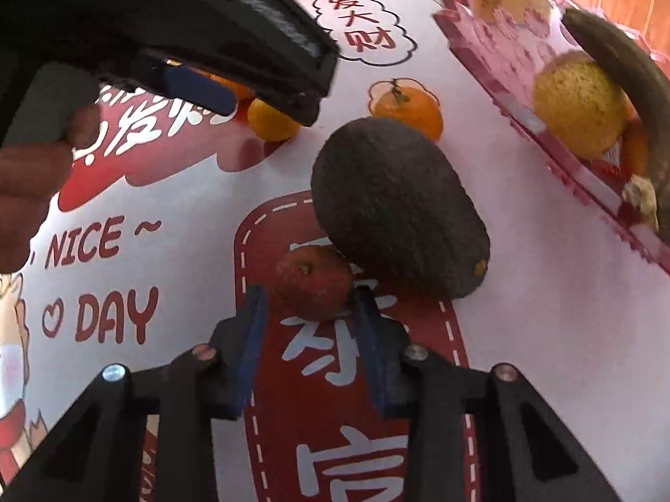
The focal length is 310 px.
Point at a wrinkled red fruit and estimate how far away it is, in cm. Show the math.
Position in the image: (314, 277)
Edge pixels: (276, 280), (352, 286)
Size in pixels = sqrt((352 - 276)**2 + (286 - 280)**2) = 76 px
Real size ~ 3.0 cm
Distance from the camera = focal length * real size / size in pixels = 310 * 3.0 / 76 = 12.2 cm
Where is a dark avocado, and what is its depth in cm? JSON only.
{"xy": [392, 204], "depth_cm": 9.9}
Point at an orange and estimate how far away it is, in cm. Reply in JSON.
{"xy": [270, 125], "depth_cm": 17.4}
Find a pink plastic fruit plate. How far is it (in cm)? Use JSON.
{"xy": [504, 52], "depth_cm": 16.2}
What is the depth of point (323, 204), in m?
0.12
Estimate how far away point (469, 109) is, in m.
0.18
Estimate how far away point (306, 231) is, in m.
0.15
